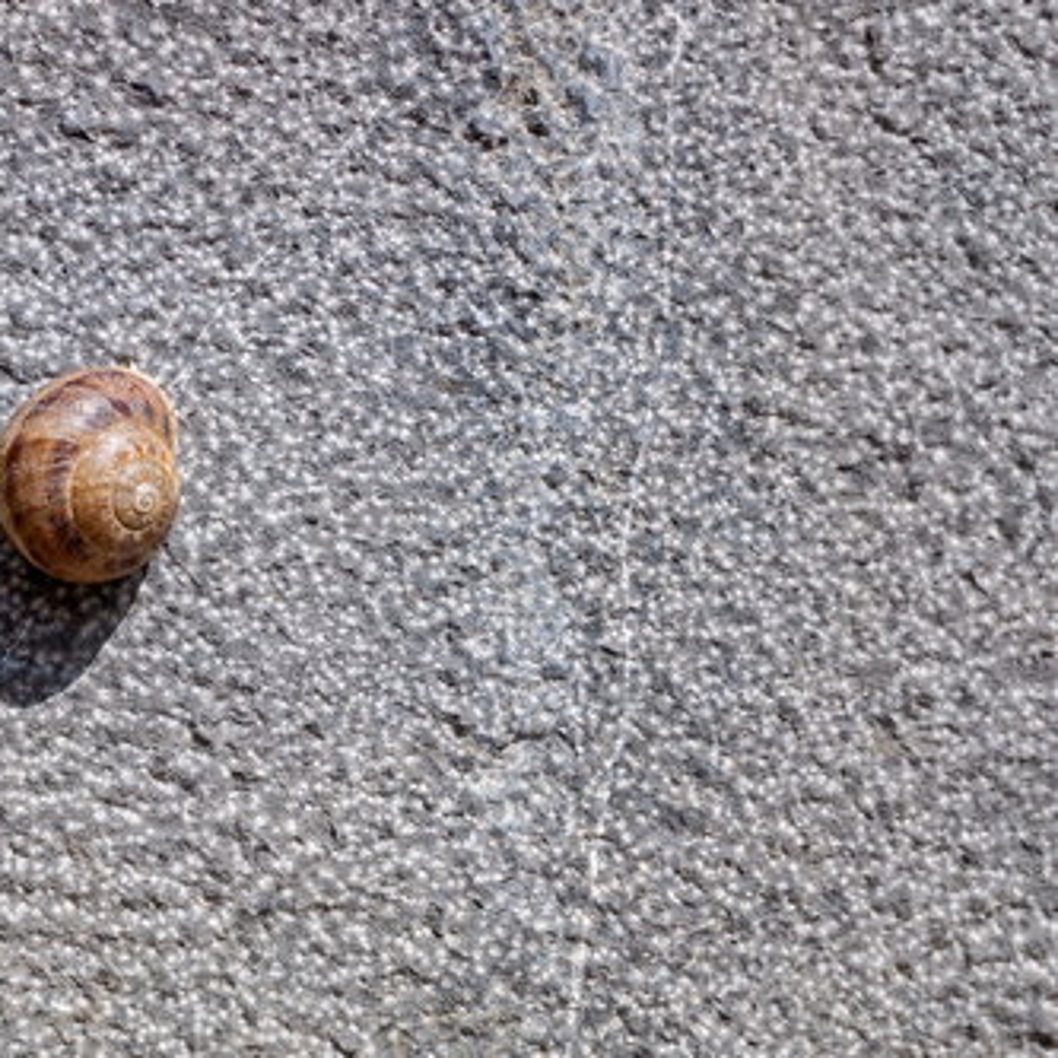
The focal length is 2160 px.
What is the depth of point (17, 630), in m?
0.322
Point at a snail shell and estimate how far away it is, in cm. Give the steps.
Location: (90, 474)
Edges: (65, 579), (115, 370)
Size in the image = sqrt((115 - 65)**2 + (579 - 370)**2) = 215 px
True size ~ 3.1 cm
Distance from the camera = focal length * true size / size in the image = 2160 * 3.1 / 215 = 31.1 cm
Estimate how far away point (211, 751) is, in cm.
32.3
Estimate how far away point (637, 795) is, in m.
0.323
